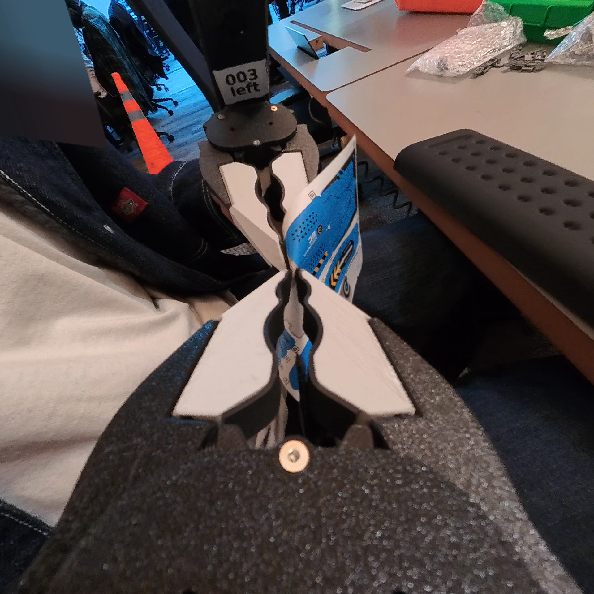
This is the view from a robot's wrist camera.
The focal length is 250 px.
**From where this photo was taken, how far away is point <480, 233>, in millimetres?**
234mm

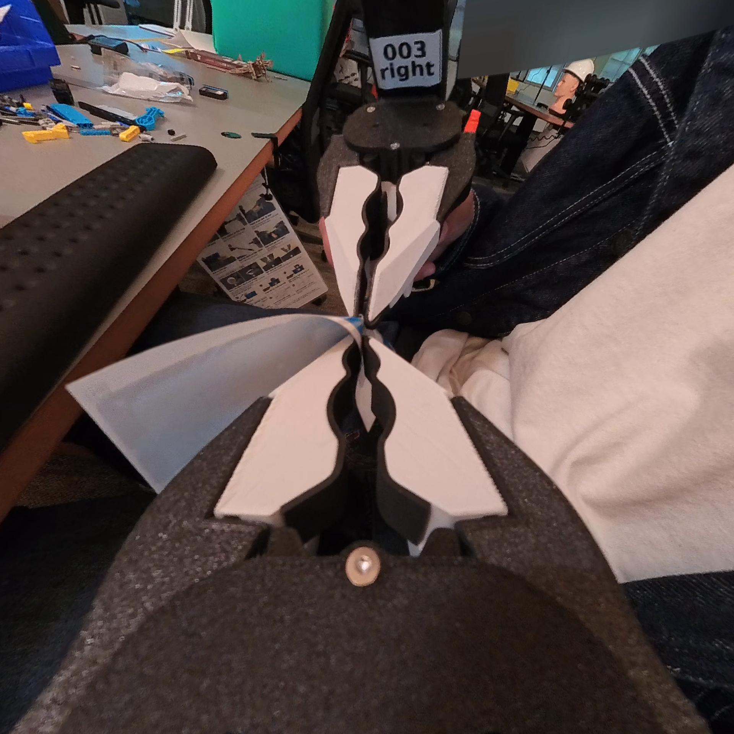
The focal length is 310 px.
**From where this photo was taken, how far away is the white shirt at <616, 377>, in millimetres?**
162mm

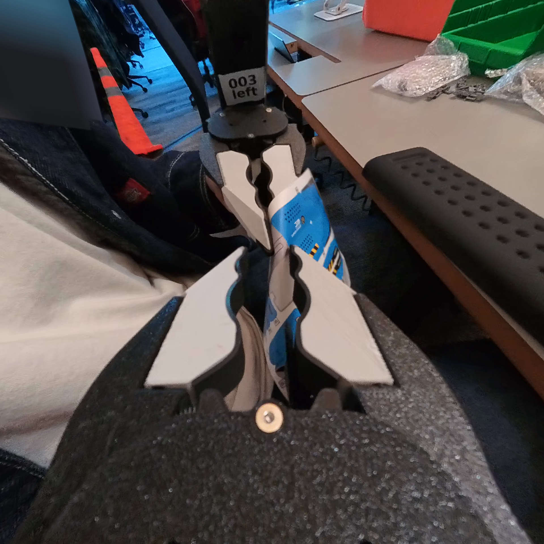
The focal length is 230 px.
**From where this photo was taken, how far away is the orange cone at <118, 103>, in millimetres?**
1840mm

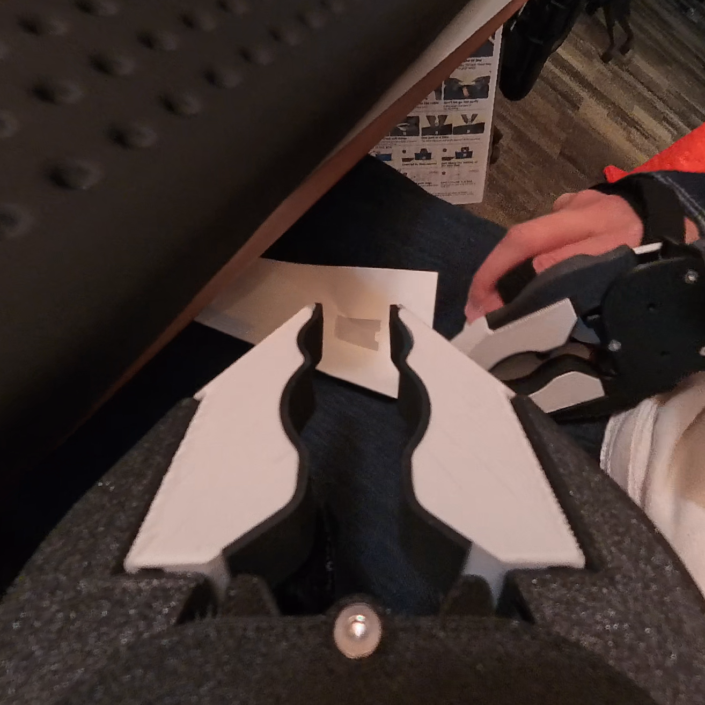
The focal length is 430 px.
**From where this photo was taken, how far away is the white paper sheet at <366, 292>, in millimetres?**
263mm

